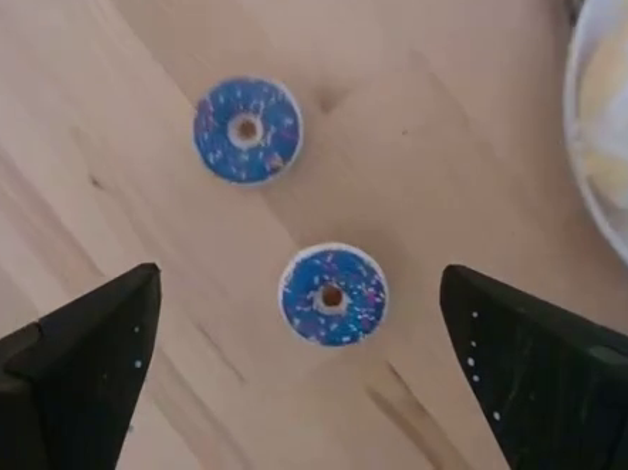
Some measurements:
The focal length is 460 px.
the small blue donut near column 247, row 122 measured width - 0.046 m
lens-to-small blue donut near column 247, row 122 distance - 0.194 m
